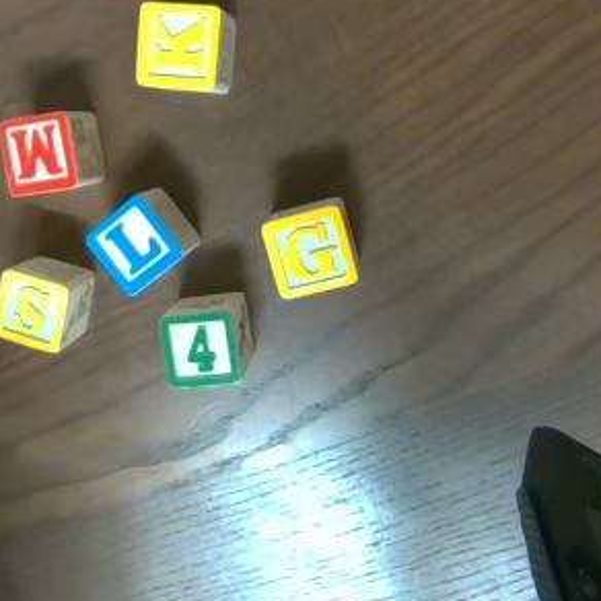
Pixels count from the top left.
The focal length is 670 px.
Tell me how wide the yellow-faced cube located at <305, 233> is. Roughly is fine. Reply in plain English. Probably around 3 cm.
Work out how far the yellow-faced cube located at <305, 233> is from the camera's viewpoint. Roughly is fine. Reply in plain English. Depth: 25 cm.
